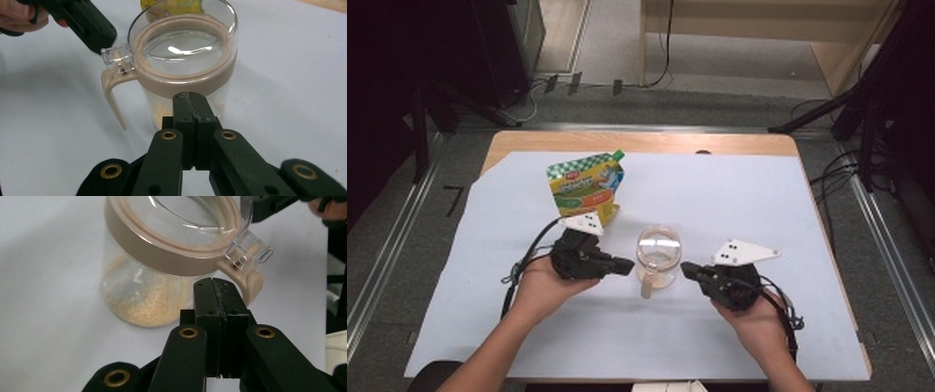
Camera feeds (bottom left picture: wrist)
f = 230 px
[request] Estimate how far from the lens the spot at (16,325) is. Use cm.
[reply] 16.0 cm
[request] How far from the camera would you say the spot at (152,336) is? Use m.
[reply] 0.185 m
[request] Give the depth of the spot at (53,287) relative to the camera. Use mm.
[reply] 181 mm
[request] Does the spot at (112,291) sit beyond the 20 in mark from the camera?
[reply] no
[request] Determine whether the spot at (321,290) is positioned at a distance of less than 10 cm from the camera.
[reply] no
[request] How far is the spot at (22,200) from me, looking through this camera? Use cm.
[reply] 21.2 cm
